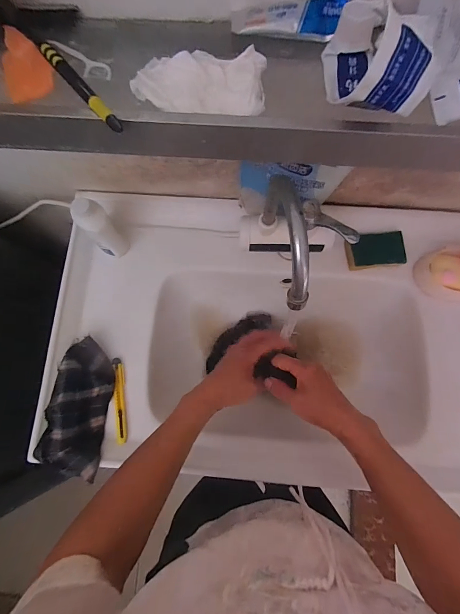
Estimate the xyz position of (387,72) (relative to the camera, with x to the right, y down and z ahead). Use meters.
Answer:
(0.104, -0.155, 0.207)

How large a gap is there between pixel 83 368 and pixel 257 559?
1.245 ft

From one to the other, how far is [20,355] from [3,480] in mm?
242

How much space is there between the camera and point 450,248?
0.542 m

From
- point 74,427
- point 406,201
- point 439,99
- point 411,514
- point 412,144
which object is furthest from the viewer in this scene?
point 406,201

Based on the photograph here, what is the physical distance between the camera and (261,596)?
0.765ft

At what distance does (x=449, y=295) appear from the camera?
536mm

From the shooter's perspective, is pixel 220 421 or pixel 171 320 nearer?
pixel 220 421

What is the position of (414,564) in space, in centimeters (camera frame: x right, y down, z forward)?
(18.3, 25.4, 30.8)

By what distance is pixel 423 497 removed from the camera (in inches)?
12.82

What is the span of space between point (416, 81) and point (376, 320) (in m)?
0.458

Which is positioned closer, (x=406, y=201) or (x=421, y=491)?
(x=421, y=491)

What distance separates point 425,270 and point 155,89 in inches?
20.11

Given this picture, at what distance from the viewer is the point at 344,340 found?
633 mm

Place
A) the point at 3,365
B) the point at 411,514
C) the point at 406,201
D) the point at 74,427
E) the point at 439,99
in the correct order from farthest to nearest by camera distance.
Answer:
the point at 3,365 > the point at 406,201 > the point at 74,427 > the point at 411,514 > the point at 439,99

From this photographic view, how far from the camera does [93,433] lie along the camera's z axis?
49.5cm

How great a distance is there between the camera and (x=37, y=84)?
26.6 centimetres

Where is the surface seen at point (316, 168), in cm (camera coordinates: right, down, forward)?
(12.1, -19.5, 43.9)

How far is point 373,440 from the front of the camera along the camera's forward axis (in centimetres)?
36.7

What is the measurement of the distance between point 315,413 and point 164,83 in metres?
0.388

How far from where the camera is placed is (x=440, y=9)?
242mm

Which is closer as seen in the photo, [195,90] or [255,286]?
[195,90]

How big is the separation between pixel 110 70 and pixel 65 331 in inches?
16.11
